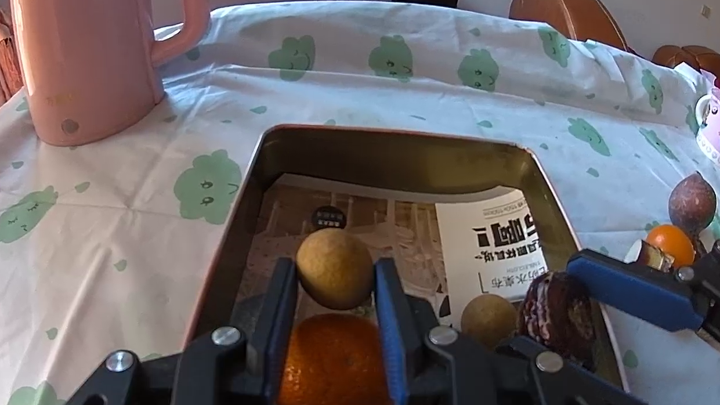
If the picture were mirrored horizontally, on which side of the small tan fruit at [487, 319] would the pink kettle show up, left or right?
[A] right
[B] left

A

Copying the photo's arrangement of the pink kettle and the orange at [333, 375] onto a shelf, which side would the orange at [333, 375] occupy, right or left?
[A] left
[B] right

B

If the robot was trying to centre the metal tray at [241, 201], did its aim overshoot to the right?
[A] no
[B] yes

B

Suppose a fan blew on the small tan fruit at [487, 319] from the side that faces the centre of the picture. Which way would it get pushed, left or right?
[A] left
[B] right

B

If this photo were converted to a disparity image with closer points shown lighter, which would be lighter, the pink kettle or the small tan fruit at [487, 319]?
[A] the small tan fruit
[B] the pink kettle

A

